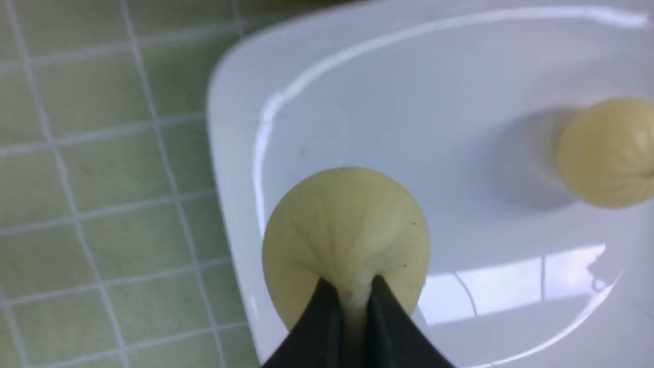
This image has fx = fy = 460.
1. How far off is the surface at (345, 71) from whoever took this picture?
0.209 m
2. What's the depth to the surface at (158, 97)?
0.211 m
3. What's the straight distance from the surface at (59, 283) over to the surface at (345, 71)?
0.175 m
4. Distance, the surface at (483, 142) to the surface at (206, 186)?
0.136 m
5. How long would a straight line from the surface at (212, 222) to the surface at (158, 97) be?
0.064 m
6. How far off is the surface at (59, 283) from whoever took this picture?
0.230 m
